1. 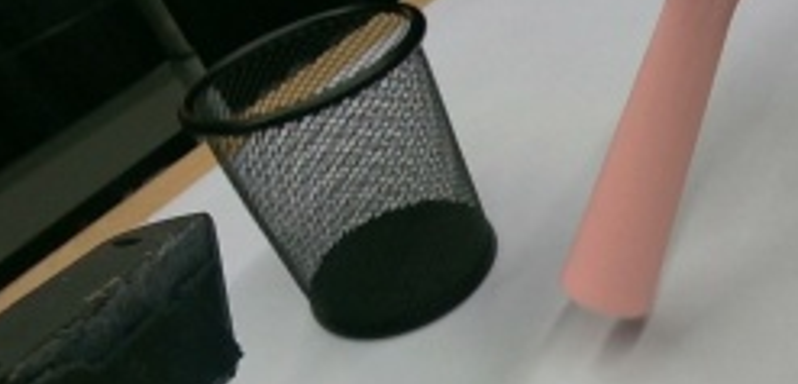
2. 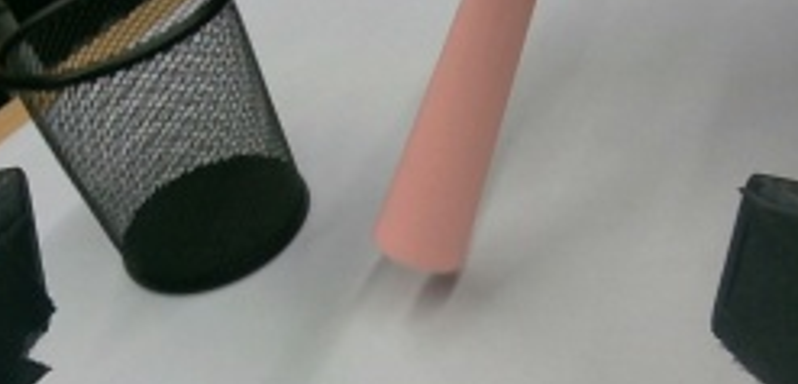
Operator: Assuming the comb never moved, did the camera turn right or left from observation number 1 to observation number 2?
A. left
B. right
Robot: B. right
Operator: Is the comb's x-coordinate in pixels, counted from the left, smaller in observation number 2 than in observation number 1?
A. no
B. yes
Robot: B. yes
